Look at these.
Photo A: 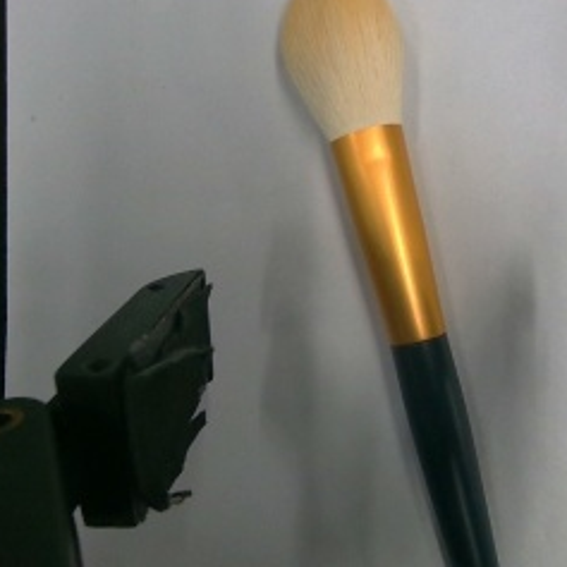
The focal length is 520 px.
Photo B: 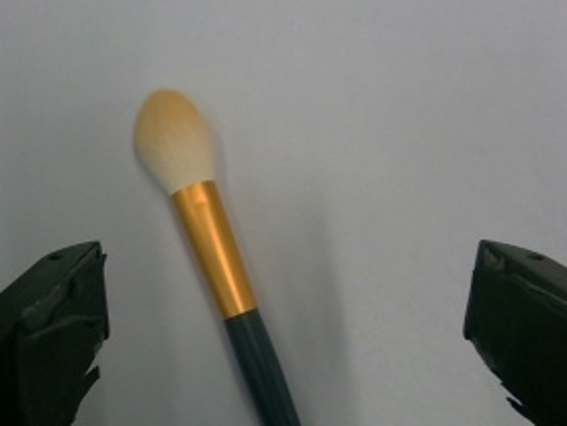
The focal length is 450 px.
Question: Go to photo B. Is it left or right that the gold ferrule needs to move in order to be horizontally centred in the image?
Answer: right

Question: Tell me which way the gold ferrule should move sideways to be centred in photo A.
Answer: left

